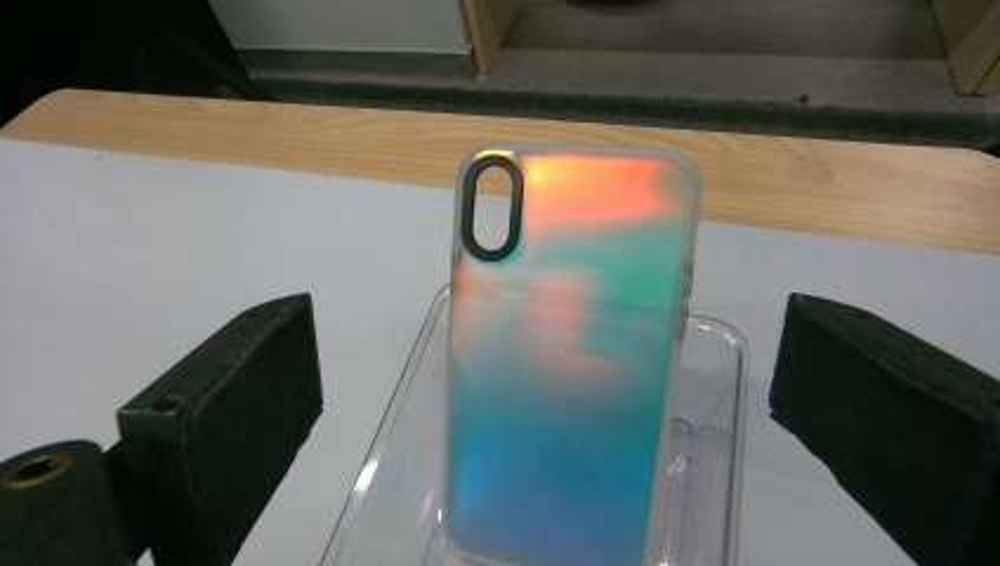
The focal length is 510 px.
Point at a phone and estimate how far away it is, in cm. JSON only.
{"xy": [567, 295], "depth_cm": 15.3}
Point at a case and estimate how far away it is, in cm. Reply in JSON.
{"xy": [387, 534], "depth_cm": 20.1}
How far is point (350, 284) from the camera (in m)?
0.279
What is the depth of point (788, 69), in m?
1.258
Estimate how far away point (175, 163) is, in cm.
37.3
